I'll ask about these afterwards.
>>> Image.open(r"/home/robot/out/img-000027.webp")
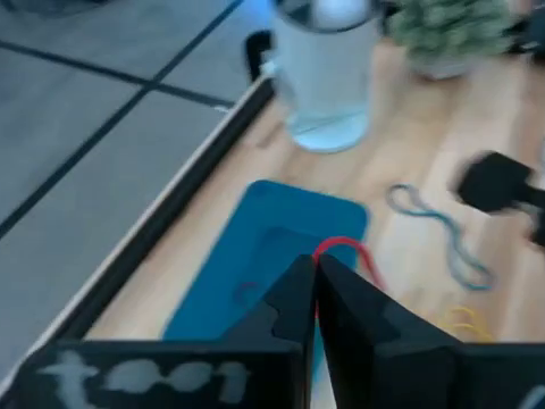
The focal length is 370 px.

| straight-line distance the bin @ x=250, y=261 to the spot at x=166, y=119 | 1.71m |
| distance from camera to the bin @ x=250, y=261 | 0.40m |
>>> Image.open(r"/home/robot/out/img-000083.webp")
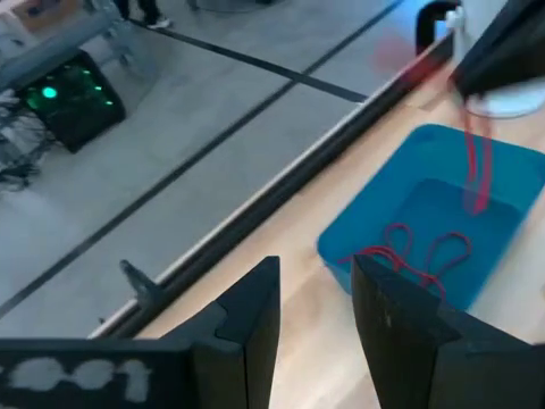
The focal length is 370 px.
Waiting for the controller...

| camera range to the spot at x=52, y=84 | 2.30m |
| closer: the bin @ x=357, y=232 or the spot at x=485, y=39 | the spot at x=485, y=39 |
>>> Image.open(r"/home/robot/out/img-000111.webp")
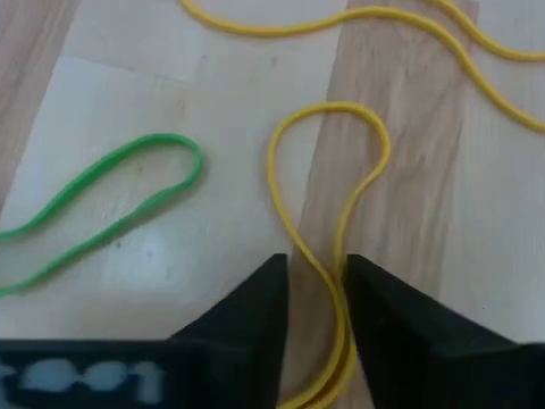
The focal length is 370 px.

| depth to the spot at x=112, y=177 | 0.11m |
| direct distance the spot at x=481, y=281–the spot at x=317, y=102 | 0.07m |
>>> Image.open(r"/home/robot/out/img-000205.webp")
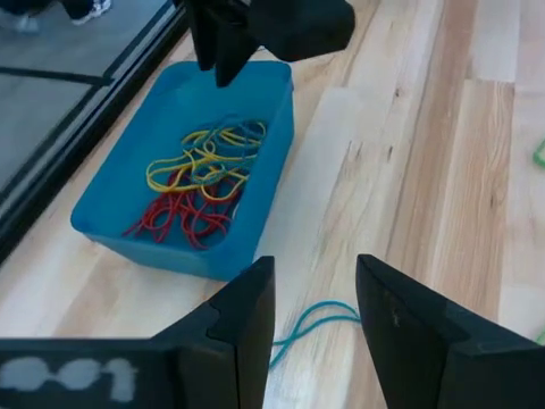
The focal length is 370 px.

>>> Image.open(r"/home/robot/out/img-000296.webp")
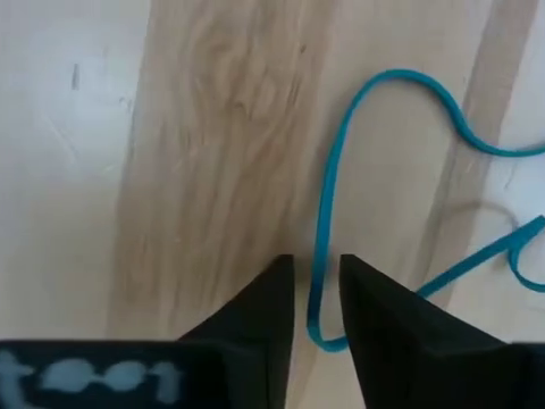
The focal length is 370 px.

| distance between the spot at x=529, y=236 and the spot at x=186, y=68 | 0.12m |
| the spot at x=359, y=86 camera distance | 0.10m |
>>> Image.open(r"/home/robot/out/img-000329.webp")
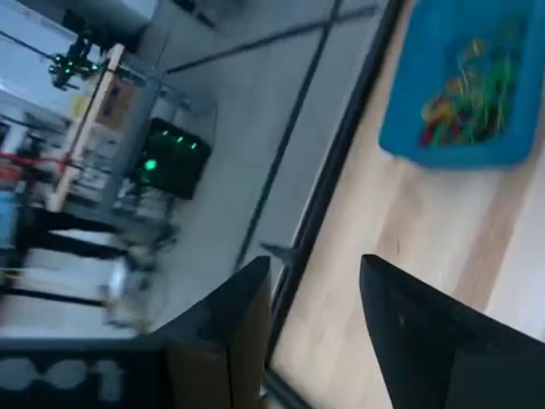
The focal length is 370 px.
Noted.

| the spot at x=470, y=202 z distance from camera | 0.34m |
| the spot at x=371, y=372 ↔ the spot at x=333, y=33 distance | 2.04m |
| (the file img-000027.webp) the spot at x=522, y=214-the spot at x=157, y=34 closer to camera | the spot at x=522, y=214 |
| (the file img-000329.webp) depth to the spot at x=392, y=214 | 0.40m |
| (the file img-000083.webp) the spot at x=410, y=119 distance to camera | 0.48m |
